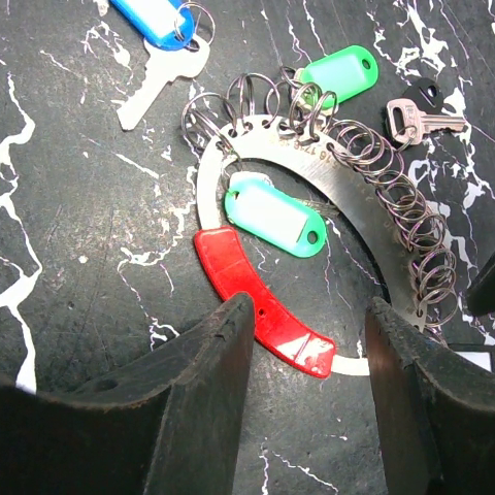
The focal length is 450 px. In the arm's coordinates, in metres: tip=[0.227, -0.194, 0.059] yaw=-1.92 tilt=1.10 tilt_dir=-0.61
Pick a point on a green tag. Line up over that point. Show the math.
Green tag: pixel (263, 210)
Spot straight below the gripper: (264, 308)
Gap right in the picture ≈ -0.002 m
Gap up in the picture ≈ 0.042 m
Picture right, in the arm's axes = (cos(yaw), sin(yaw)) = (cos(-1.92), sin(-1.92)) = (-0.342, -0.940)
Picture up, in the arm's axes = (-sin(yaw), cos(yaw)) = (0.940, -0.342)
Move = gap right × picture right + gap up × picture up = -0.002 × (-0.342, -0.940) + 0.042 × (0.940, -0.342) = (0.040, -0.012) m
Target = tip + move = (0.227, -0.194) + (0.040, -0.012) = (0.267, -0.206) m
Distance to move = √(0.040² + (-0.012)²) = 0.042 m
Lined up before moving (within 0.02 m)? 0.042 ≥ 0.02, so no
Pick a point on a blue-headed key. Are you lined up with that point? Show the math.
Blue-headed key: pixel (163, 21)
Spot straight below the gripper: (264, 308)
Gap right in the picture ≈ -0.048 m
Gap up in the picture ≈ 0.115 m
Picture right, in the arm's axes = (cos(yaw), sin(yaw)) = (cos(-1.92), sin(-1.92)) = (-0.342, -0.940)
Picture up, in the arm's axes = (-sin(yaw), cos(yaw)) = (0.940, -0.342)
Move = gap right × picture right + gap up × picture up = -0.048 × (-0.342, -0.940) + 0.115 × (0.940, -0.342) = (0.125, 0.006) m
Target = tip + move = (0.227, -0.194) + (0.125, 0.006) = (0.352, -0.188) m
Distance to move = √(0.125² + 0.006²) = 0.125 m
Lined up (within 0.02 m)? 0.125 ≥ 0.02, so no
